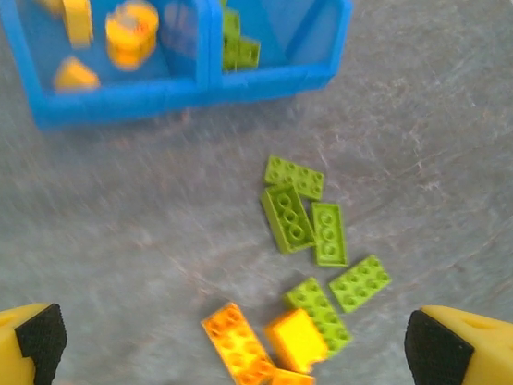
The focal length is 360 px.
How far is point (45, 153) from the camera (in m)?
0.33
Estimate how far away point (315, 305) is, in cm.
32.6
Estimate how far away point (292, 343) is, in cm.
29.5
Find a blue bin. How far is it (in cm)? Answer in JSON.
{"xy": [180, 99], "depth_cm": 34.5}
